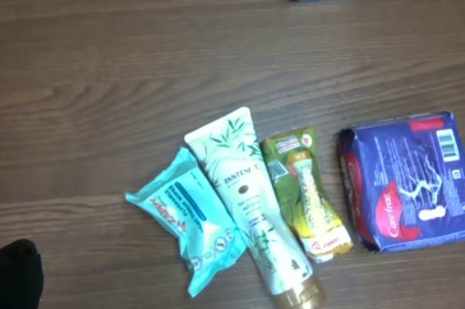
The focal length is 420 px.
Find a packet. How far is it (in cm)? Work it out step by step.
Location: (178, 198)
Edge pixels: (159, 176), (221, 269)
Size in the image = √((221 - 159)² + (269 - 176)²) = 112 px
Actual size ≈ 11.3 cm
Distance = focal length × actual size / size in the image = 420 × 11.3 / 112 = 42.4 cm
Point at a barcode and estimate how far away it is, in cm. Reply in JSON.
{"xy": [445, 134], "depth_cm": 43.2}
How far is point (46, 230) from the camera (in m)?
0.426
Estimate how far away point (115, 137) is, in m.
0.455
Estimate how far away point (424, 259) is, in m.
0.454
